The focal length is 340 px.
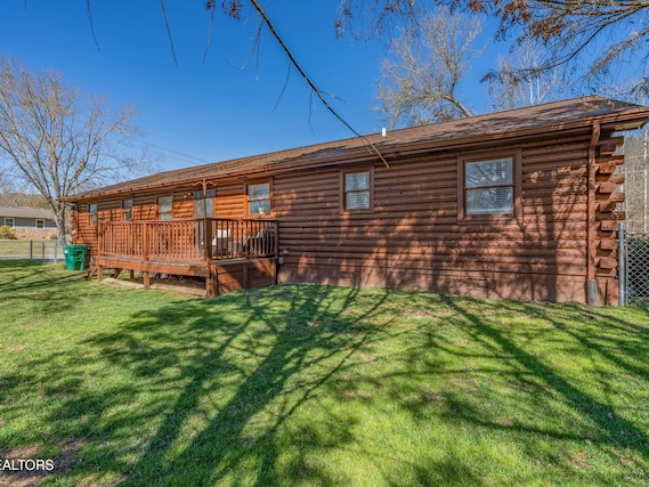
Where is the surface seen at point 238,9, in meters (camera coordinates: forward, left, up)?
(2.23, 0.57, 1.55)

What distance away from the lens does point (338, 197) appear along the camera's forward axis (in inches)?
314

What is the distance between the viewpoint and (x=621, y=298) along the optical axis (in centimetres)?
534

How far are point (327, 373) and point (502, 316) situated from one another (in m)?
3.08

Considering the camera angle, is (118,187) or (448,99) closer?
(118,187)

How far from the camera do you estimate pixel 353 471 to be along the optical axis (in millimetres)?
1863

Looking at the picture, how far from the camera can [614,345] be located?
3.68 metres

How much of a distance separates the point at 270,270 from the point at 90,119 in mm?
17812

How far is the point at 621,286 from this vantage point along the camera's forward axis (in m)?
5.33

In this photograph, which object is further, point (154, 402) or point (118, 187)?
point (118, 187)

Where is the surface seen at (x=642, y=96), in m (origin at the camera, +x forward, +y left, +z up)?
(4.82, -4.44, 2.06)

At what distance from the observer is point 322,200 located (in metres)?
8.17

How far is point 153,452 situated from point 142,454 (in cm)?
6

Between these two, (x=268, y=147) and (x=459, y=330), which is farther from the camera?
(x=268, y=147)

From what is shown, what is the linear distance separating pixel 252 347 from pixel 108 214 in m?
13.0

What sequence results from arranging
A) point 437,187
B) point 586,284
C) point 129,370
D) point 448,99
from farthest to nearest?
point 448,99, point 437,187, point 586,284, point 129,370

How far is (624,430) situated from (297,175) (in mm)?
7451

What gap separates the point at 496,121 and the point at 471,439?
6.98 m

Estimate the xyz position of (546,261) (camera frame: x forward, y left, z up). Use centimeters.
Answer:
(580, -375, -31)

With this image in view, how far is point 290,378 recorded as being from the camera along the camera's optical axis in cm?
301

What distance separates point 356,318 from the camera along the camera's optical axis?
4.93m

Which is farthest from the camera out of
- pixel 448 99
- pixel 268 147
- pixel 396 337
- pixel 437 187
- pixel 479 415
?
pixel 448 99

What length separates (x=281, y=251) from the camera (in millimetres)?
8680
